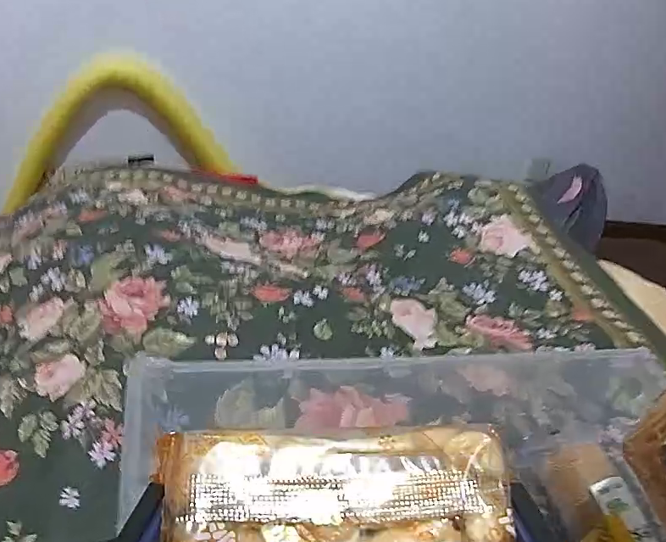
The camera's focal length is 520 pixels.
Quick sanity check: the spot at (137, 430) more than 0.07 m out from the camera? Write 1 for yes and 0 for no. 1
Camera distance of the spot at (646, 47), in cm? about 140.9 cm
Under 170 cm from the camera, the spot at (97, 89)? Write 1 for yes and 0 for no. 1
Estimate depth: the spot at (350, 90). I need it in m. about 1.306 m
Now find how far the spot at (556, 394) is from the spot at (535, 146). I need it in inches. about 59.3 in
